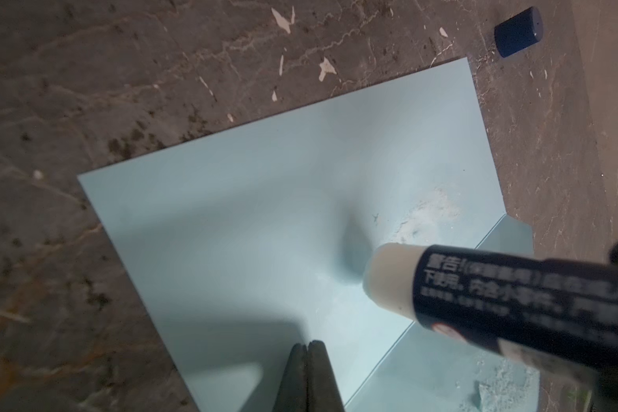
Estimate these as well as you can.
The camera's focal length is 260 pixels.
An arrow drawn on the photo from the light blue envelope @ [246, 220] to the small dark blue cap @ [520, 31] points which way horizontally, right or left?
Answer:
right
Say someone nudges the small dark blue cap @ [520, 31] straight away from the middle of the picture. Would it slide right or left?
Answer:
right
